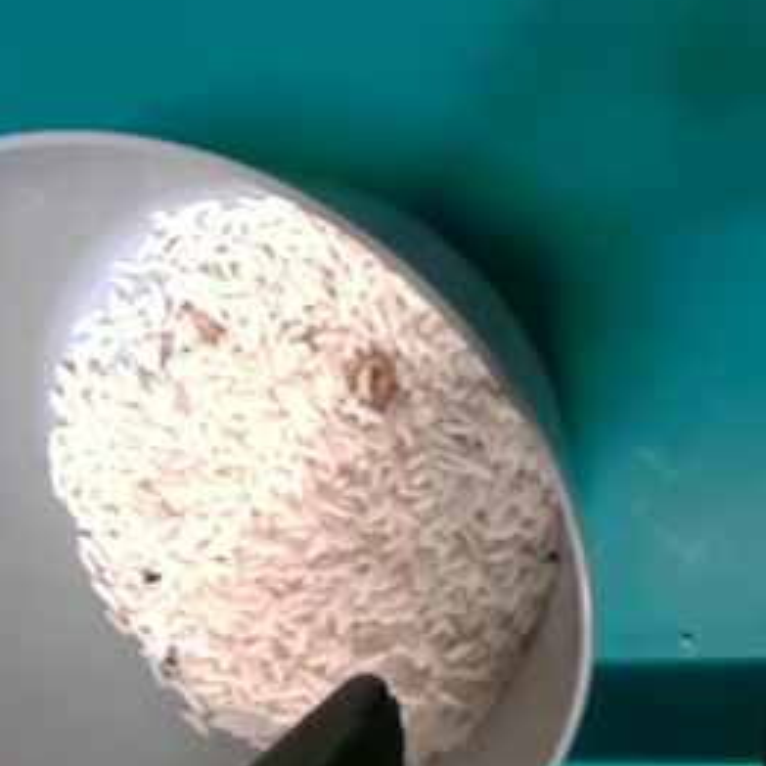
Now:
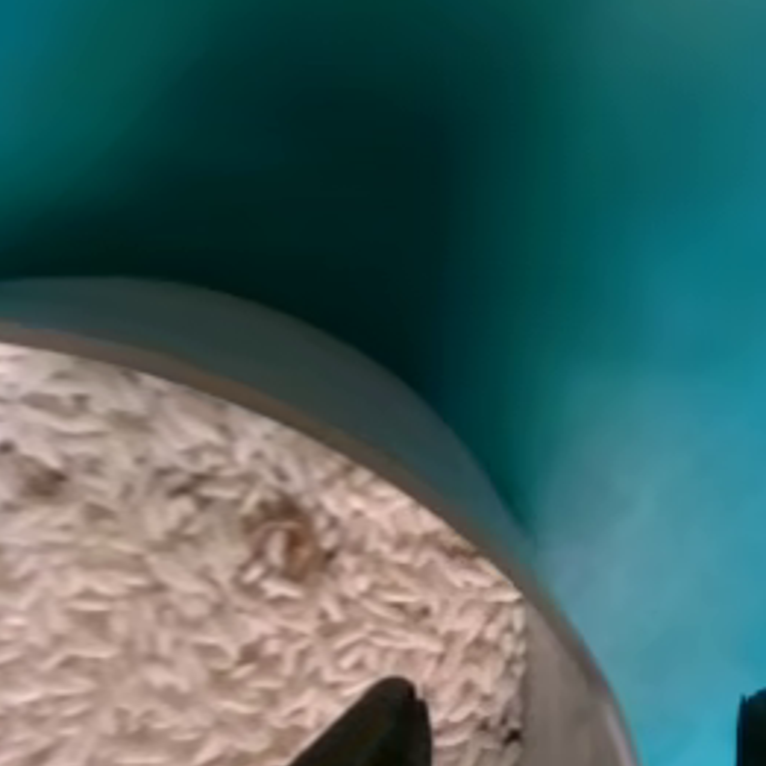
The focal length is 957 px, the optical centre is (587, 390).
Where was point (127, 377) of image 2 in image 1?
[265, 250]
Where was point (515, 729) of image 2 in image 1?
[551, 551]
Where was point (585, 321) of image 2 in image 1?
[606, 205]
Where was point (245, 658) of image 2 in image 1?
[342, 473]
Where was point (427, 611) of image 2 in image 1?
[479, 444]
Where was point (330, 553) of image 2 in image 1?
[406, 391]
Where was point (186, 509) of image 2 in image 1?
[303, 352]
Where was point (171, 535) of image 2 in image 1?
[293, 372]
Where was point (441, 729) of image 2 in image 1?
[491, 548]
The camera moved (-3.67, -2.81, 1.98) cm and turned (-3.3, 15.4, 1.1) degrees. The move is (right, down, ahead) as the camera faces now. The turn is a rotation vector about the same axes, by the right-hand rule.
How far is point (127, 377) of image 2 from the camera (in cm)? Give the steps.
In image 1: (265, 250)
Lens distortion: small
Corrected for the turn = (265, 250) rotated by (3.3, -15.4, -1.1) degrees = (-68, 178)
Disparity in y = 178 - 377 = -199 px
Pixels from centre = 178 - 390 = -212 px
Depth = (focal length * move down - pixels from centre * move ahead) / disparity = (957 * (-2.81) - (-212) * 1.98) / (-199) = (-2689.17 - (-419.76)) / (-199) = -2269.41 / (-199) = 11.4 cm
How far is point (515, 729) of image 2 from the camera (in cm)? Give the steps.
In image 1: (551, 551)
Lens distortion: small
Corrected for the turn = (551, 551) rotated by (3.3, -15.4, -1.1) degrees = (288, 504)
Disparity in x = 288 - 515 = -227 px
Pixels from centre = 288 - 587 = -299 px
Depth = (focal length * move right - pixels from centre * move ahead) / disparity = (957 * (-3.67) - (-299) * 1.98) / (-227) = (-3512.19 - (-592.02)) / (-227) = -2920.17 / (-227) = 12.9 cm
